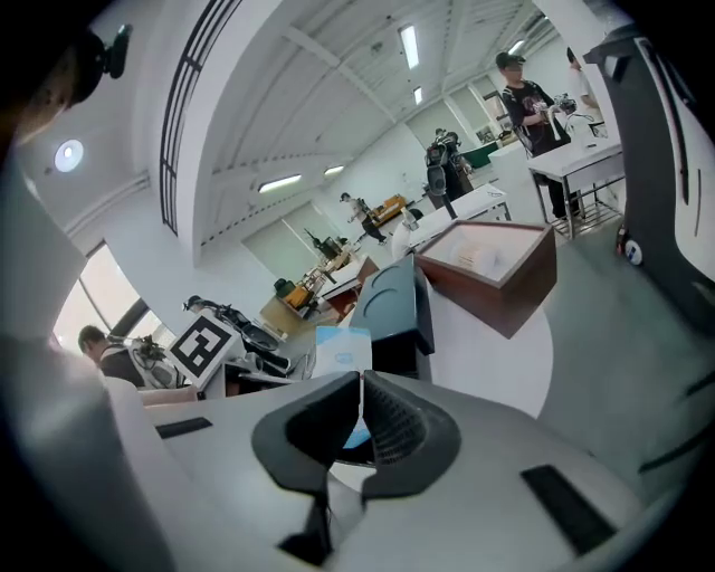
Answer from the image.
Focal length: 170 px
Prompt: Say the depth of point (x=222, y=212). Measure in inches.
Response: 105.8 inches or so.

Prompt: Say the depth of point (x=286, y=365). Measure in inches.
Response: 87.9 inches or so.

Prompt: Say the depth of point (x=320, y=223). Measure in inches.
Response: 244.2 inches or so.

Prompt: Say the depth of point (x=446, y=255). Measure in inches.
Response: 11.7 inches or so.

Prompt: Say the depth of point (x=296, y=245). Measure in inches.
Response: 206.1 inches or so.

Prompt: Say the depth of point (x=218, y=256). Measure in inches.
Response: 126.7 inches or so.

